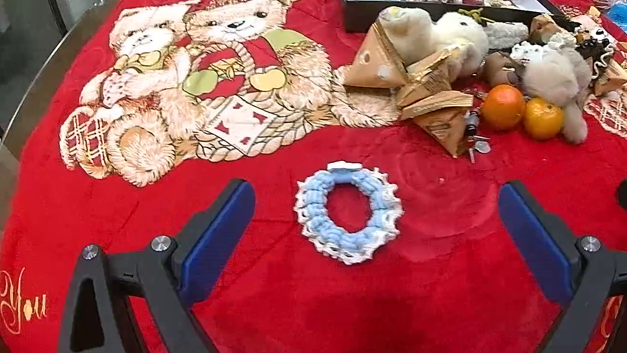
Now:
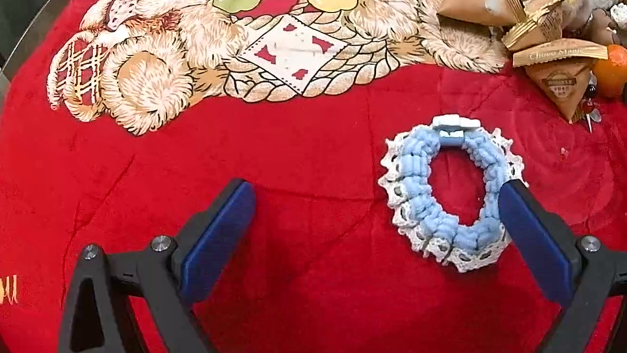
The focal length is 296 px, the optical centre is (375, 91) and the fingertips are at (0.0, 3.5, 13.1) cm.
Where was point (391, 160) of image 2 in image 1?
[302, 194]
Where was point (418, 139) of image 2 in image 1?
[317, 180]
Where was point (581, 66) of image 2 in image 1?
[452, 113]
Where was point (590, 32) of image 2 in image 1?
[486, 75]
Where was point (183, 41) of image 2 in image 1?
[164, 118]
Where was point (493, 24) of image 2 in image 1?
[389, 86]
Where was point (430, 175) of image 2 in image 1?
[326, 202]
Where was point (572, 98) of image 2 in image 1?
[451, 139]
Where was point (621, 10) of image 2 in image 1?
[520, 48]
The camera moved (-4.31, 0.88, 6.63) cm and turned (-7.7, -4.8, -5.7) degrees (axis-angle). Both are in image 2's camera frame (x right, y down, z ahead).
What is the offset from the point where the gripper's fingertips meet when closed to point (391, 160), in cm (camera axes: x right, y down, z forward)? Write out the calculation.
Match in image 1: (302, 194)
Lens distortion: too large to triangulate
Depth by eye ≈ 12.0 cm
Right of the camera = (x − centre x) × depth ÷ focal length = (391 − 375) × 12.0 ÷ 296 = 0.6 cm
Down from the camera = (y − centre y) × depth ÷ focal length = (160 − 91) × 12.0 ÷ 296 = 2.8 cm
From the fingertips = (right, down, depth) − fingertips = (0.6, 2.8, 12.0) − (0.0, 3.5, 13.1) = (0.6, -0.7, -1.1) cm
If I closed now, would that point be between the fingertips? yes
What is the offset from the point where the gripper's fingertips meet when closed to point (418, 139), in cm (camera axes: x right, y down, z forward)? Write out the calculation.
Match in image 1: (317, 180)
Lens distortion: small
Without the rotation = (317, 180) rotated by (7.7, 4.8, 5.7) degrees = (337, 133)
Shift in x = 337 − 418 = -81 px
Pixels from centre = 337 − 375 = -38 px
Depth = (focal length × move right − pixels from centre × move ahead) ÷ shift = (296 × (-4.31) − (-38) × 6.63) ÷ (-81) = (-1275.76 − (-251.94)) ÷ (-81) = -1023.82 ÷ (-81) = 12.6 cm
Right of the camera = (x − centre x) × depth ÷ focal length = (418 − 375) × 12.6 ÷ 296 = 1.8 cm
Down from the camera = (y − centre y) × depth ÷ focal length = (139 − 91) × 12.6 ÷ 296 = 2.0 cm
From the fingertips = (right, down, depth) − fingertips = (1.8, 2.0, 12.6) − (0.0, 3.5, 13.1) = (1.8, -1.5, -0.5) cm
If I closed now, would that point be between the fingertips? maybe
